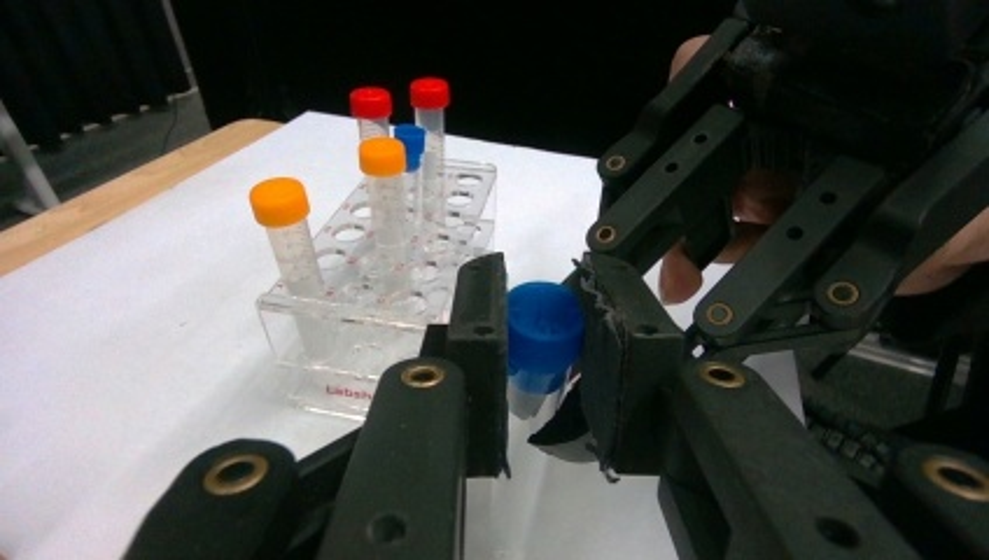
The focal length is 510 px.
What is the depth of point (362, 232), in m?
0.27
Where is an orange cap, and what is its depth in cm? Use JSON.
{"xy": [278, 201], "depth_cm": 19.3}
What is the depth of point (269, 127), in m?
0.59
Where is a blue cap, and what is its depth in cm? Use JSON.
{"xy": [544, 306], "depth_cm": 9.6}
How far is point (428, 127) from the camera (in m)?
0.29
